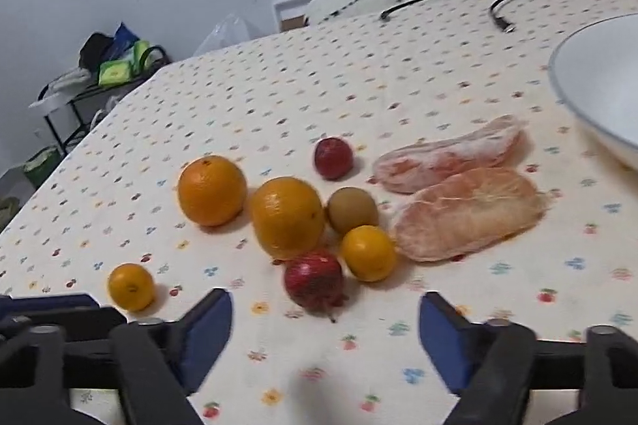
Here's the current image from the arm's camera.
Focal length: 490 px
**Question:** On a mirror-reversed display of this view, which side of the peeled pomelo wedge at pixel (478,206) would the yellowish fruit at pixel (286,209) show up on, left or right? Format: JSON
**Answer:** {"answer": "right"}

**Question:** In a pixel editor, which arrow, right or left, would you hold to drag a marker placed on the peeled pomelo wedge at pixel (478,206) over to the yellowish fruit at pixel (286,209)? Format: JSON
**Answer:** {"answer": "left"}

